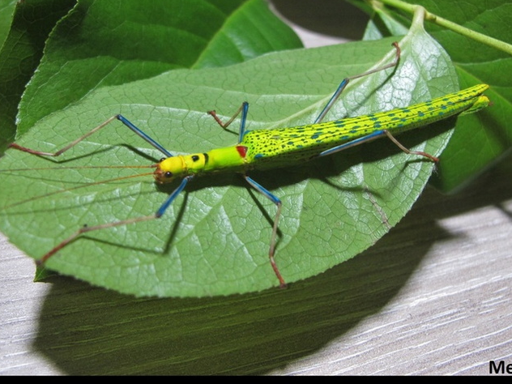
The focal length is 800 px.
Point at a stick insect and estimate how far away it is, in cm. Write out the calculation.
Position in the image: (279, 150)
Endpoints: (39, 260), (486, 98)
Apparent size = sqrt((486 - 39)**2 + (260 - 98)**2) = 475 px
True size ~ 8.5 cm
Distance from the camera = focal length * true size / apparent size = 800 * 8.5 / 475 = 14.3 cm
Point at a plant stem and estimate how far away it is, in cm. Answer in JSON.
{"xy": [411, 9], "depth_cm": 16.2}
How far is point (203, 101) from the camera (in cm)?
14.8
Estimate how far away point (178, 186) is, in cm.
13.6
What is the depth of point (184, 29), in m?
0.164
